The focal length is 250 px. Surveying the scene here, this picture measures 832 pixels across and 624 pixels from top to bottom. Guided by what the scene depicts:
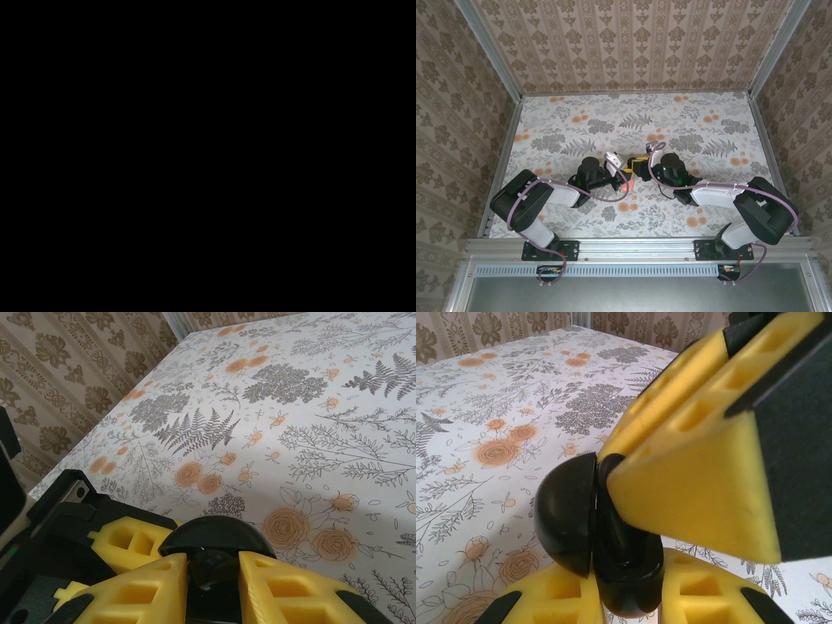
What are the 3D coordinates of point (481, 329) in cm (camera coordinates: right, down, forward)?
(-29.5, -28.2, 51.0)

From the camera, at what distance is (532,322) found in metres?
0.608

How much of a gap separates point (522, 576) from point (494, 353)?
460mm

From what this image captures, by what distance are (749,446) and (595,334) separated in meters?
0.685

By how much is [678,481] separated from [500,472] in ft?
0.801

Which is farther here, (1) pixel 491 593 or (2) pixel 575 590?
(1) pixel 491 593

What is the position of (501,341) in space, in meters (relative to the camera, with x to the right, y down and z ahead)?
(-0.277, -0.282, 0.557)

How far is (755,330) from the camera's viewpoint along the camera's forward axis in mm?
85

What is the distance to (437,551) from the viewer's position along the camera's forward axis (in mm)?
188

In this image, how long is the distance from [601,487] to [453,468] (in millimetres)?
244

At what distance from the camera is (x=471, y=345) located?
0.505 meters

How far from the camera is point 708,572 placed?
0.069 metres

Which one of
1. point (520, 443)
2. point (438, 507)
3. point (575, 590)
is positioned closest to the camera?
point (575, 590)

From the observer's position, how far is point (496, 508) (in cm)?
22.1

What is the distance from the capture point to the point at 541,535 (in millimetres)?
64

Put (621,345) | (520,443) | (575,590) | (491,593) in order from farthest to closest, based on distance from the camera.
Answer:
(621,345), (520,443), (491,593), (575,590)

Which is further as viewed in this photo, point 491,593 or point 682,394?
point 491,593

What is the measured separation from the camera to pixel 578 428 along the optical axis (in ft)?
1.062

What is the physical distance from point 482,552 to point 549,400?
9.60 inches

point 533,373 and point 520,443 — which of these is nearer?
point 520,443

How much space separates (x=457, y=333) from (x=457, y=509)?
42.7cm

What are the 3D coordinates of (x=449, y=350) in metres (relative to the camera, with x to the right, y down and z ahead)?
(-0.335, -0.223, 0.474)

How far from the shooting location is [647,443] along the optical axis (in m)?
0.062
